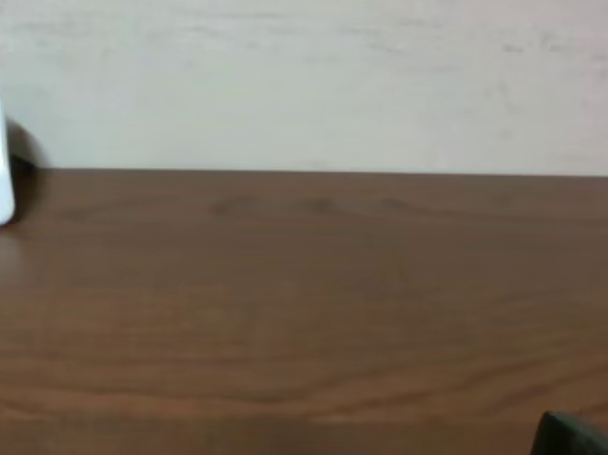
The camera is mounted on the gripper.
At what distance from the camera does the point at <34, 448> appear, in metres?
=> 0.276 metres.
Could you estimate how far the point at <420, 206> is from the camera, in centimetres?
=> 56.7 centimetres.
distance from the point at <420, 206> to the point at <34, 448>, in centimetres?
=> 40.2 centimetres.
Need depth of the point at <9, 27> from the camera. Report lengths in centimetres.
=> 52.1 centimetres.
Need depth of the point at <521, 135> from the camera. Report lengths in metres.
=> 0.634 metres.
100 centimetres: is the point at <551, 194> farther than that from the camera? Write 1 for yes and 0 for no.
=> 0
